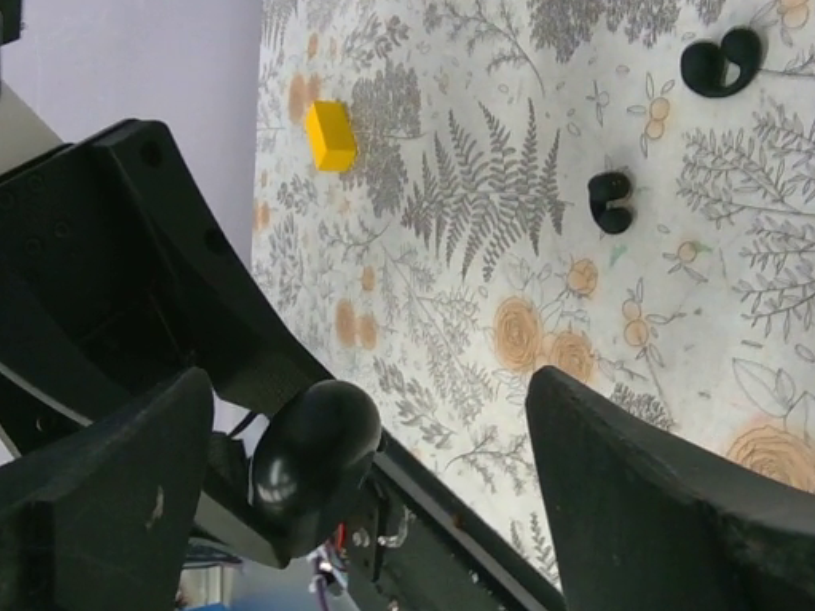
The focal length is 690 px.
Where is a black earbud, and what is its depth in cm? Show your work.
Position in the image: (707, 58)
Endpoints: (717, 45), (734, 93)
Size in pixels = √((734 - 717)² + (93 - 45)²) = 51 px
True size ≈ 1.8 cm
Depth = focal length · true size / size in pixels = 690 · 1.8 / 51 = 24.4 cm
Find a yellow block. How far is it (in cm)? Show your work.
Position in the image: (326, 122)
Endpoints: (324, 101), (338, 172)
Size in pixels = √((338 - 324)² + (172 - 101)²) = 72 px
True size ≈ 5.6 cm
Depth = focal length · true size / size in pixels = 690 · 5.6 / 72 = 53.7 cm
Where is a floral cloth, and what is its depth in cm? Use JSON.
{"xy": [801, 318], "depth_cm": 22.7}
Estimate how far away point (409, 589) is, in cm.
47.3
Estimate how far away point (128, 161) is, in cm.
20.4
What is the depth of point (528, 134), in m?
0.345
